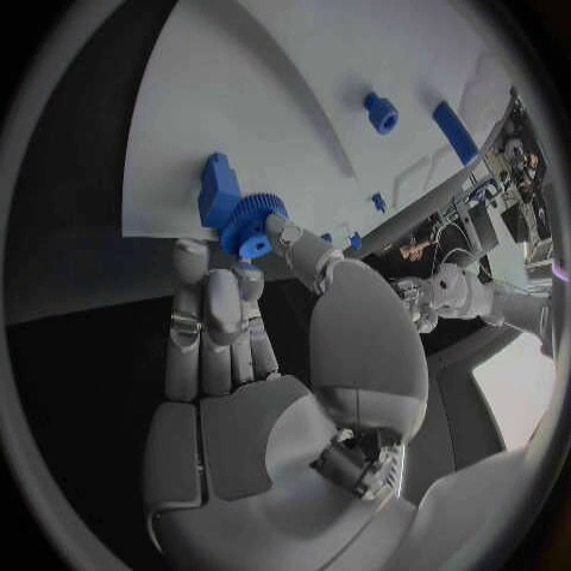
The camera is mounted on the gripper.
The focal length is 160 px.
Question: Quick one: depth of the gear at (x=251, y=224)?
Answer: Around 0.109m.

Question: Depth to the blue block at (x=217, y=188), please.
Answer: Its depth is about 0.059m.

Question: what is distance of the board at (x=299, y=107) to the camera
Answer: Around 0.060m.

Question: Can you tell how far the point at (x=328, y=215) is from the camera?
Answer: I'd say 0.179m.

Question: Next: the point at (x=226, y=263) or the point at (x=249, y=217), which is closer to the camera?
Answer: The point at (x=249, y=217), by the look of it.

